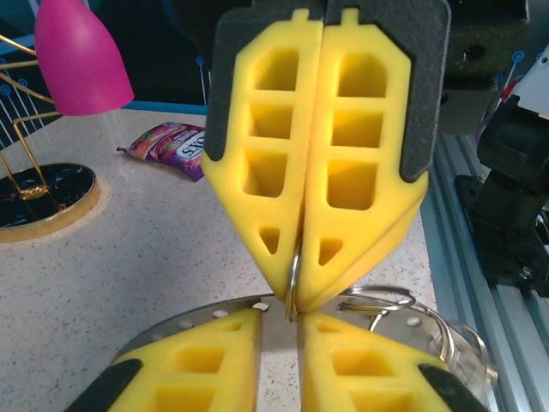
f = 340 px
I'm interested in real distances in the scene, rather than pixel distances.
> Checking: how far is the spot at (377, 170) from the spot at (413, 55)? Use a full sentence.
The spot at (377, 170) and the spot at (413, 55) sit about 1.0 in from each other.
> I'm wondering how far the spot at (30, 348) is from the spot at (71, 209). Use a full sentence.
In the real scene, the spot at (71, 209) and the spot at (30, 348) are separated by 7.2 in, point to point.
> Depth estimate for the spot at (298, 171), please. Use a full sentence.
The distance from the camera to the spot at (298, 171) is 2.9 in.
